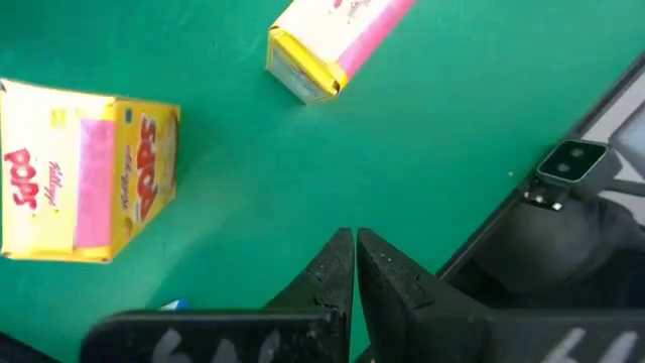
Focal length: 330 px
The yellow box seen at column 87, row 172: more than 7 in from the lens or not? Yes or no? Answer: No.
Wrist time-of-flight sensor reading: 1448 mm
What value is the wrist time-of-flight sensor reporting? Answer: The wrist time-of-flight sensor is reporting 1448 mm.
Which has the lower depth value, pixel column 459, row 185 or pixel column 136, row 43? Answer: Pixel column 136, row 43.
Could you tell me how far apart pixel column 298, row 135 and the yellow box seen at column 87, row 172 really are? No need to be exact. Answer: 6 in.
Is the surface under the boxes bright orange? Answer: No, it's green.
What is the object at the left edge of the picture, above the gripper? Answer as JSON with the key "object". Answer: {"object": "Kellogg's Pops cereal box"}
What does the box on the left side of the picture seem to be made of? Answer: It seems to be made of thin printed cardboard.
